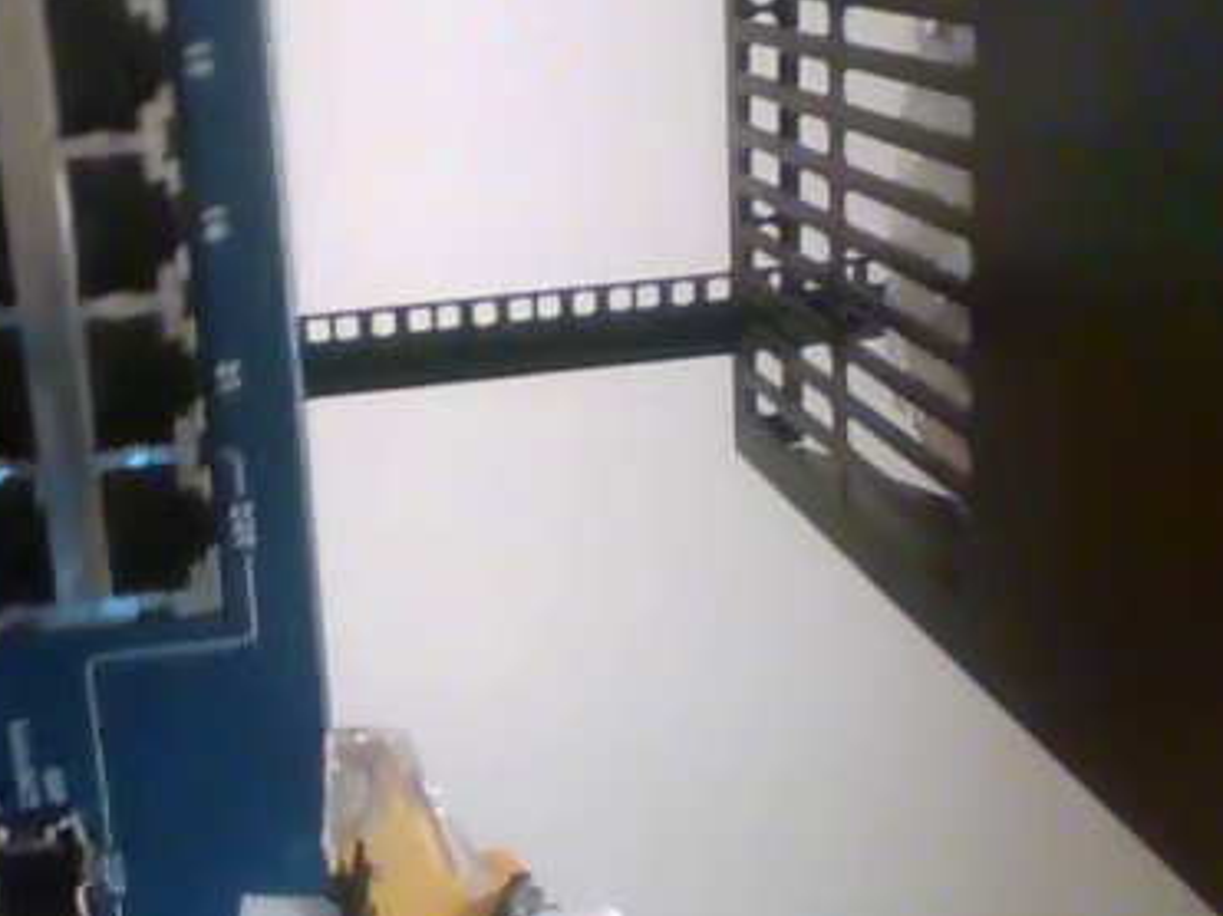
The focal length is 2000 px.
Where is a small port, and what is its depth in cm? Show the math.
Position in the image: (120, 212)
Endpoints: (117, 158), (132, 292)
Size in pixels = sqrt((132 - 117)^2 + (292 - 158)^2) = 135 px
True size: about 1.2 cm
Depth = focal length * true size / size in pixels = 2000 * 1.2 / 135 = 17.8 cm
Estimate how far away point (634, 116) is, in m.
2.475
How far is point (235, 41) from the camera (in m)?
0.174
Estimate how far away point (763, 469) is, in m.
0.582
